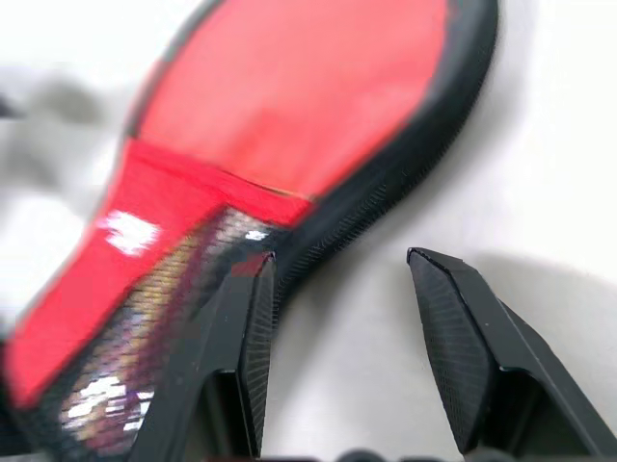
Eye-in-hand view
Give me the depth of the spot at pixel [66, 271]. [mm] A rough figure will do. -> ~174 mm
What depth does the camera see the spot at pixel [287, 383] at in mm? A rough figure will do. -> ~126 mm
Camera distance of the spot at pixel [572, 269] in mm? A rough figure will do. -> ~103 mm
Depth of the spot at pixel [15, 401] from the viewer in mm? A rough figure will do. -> ~154 mm
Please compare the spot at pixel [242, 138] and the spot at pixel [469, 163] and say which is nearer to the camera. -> the spot at pixel [469, 163]
